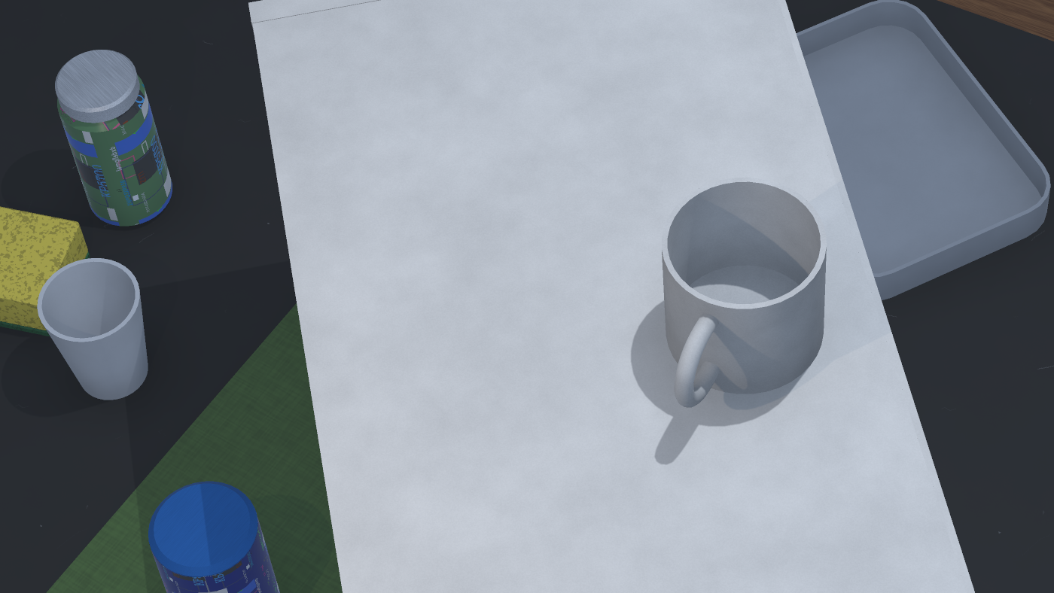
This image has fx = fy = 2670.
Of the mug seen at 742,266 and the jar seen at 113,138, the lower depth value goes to the mug.
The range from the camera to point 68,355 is 1.76 m.
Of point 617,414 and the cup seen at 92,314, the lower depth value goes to point 617,414.
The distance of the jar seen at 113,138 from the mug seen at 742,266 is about 0.54 m.
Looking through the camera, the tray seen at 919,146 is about 1.88 m away.
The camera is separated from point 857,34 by 1.94 m.
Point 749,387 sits 1.39 m from the camera.
